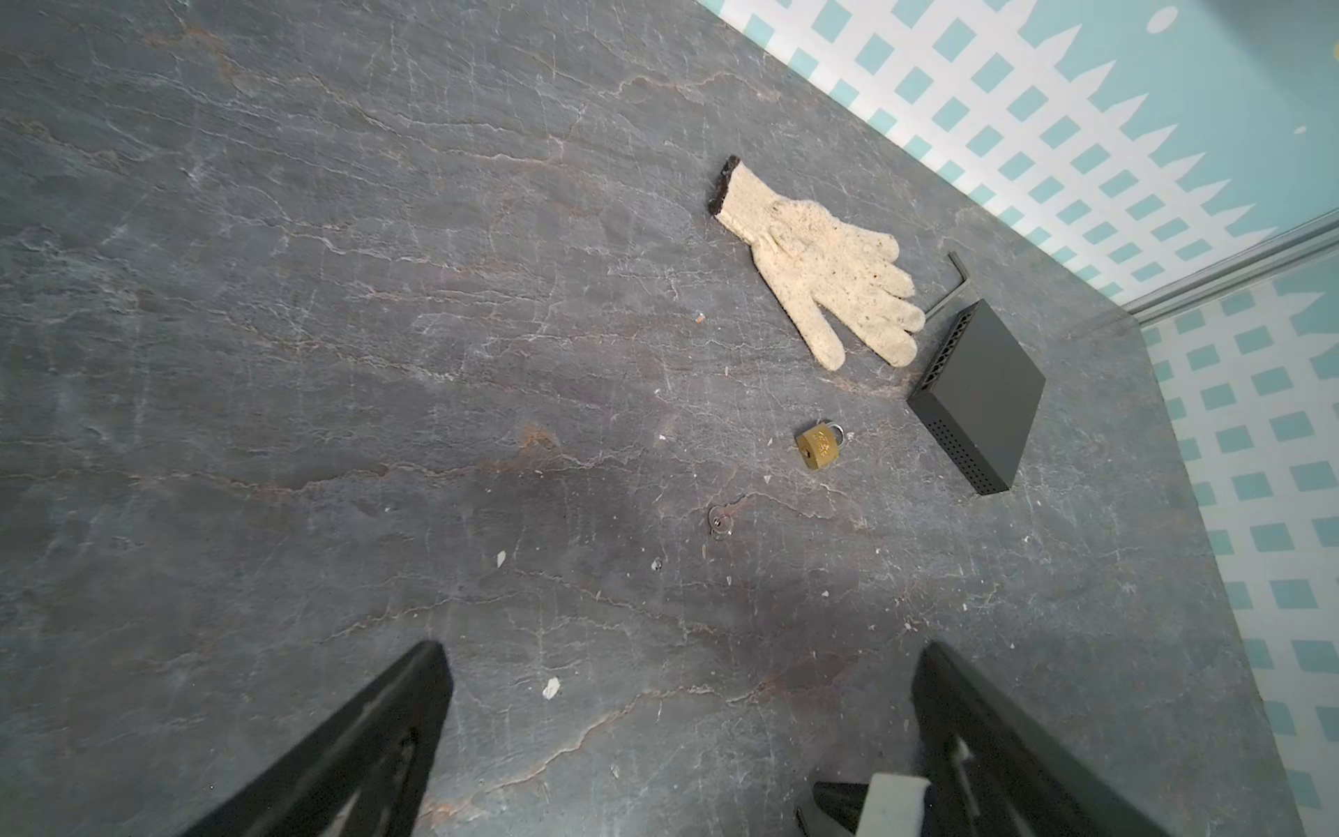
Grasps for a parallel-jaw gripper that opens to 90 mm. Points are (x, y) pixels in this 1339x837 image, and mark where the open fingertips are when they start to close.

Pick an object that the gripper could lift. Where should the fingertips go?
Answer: [[788, 476], [836, 423]]

